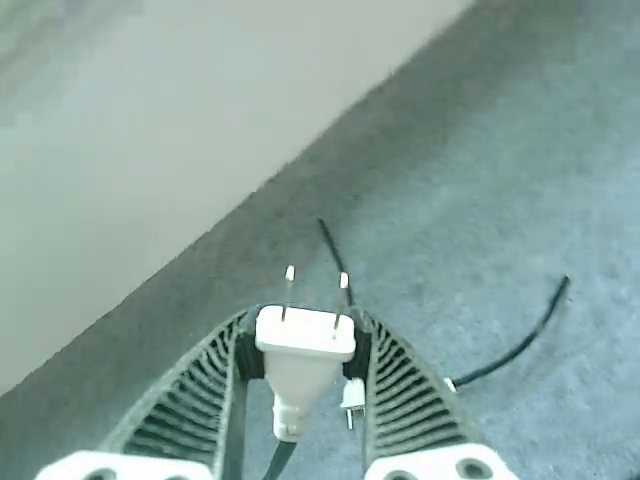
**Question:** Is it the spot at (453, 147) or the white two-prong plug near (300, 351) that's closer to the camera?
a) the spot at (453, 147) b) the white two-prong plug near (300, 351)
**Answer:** b

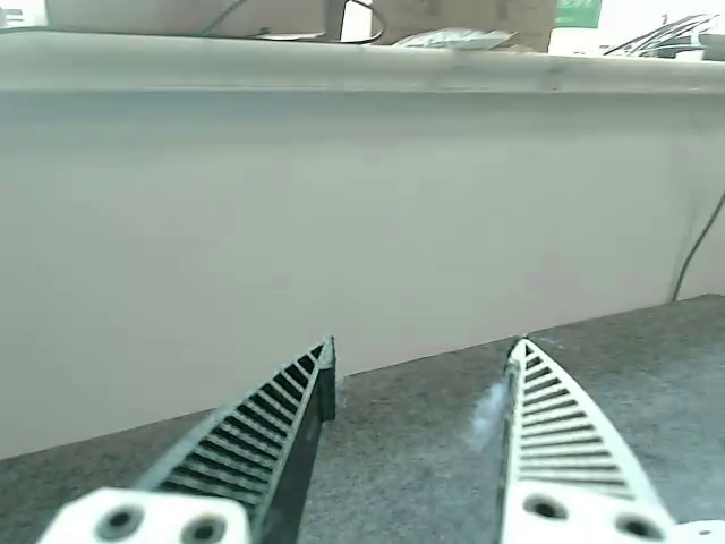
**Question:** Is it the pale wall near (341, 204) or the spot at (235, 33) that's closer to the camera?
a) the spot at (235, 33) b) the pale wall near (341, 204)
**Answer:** a

